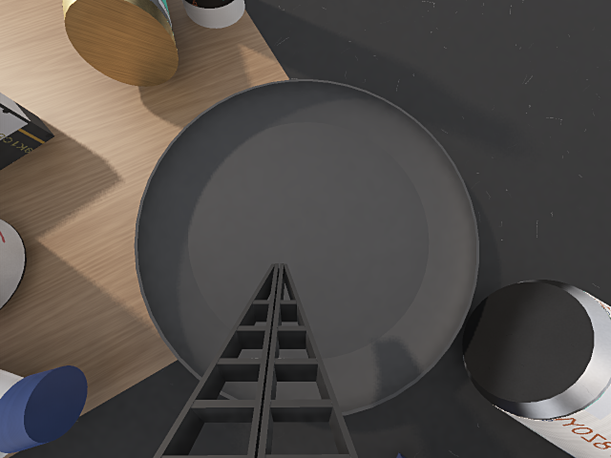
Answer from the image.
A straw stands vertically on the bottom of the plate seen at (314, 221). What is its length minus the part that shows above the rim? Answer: approximately 17 mm
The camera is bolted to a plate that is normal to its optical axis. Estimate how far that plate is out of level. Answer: approximately 13°
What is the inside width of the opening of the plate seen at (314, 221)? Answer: approximately 214 mm
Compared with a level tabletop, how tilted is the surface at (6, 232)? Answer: approximately 89°
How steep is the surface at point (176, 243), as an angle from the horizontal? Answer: approximately 21°
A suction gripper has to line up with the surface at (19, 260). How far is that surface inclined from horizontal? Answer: approximately 89°
